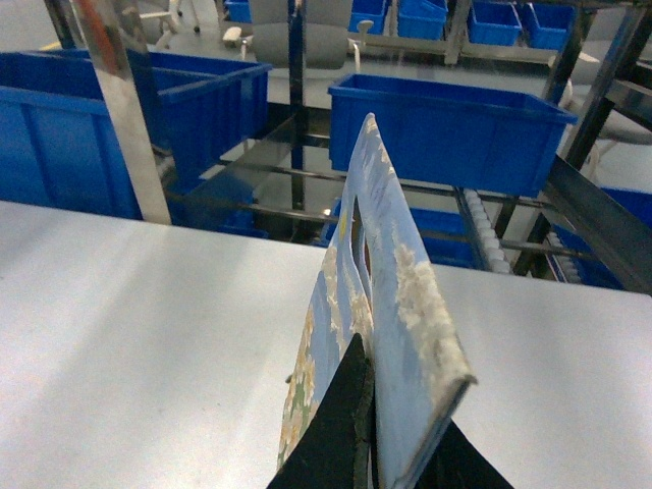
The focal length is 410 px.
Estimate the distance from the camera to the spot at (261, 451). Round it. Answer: The distance from the camera to the spot at (261, 451) is 30 cm.
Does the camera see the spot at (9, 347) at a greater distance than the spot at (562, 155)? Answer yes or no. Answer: no
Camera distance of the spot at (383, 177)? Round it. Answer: Measured from the camera, the spot at (383, 177) is 12 cm away.
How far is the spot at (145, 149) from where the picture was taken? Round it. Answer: The depth of the spot at (145, 149) is 43 cm.
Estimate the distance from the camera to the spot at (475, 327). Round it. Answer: The spot at (475, 327) has a depth from the camera of 40 cm.
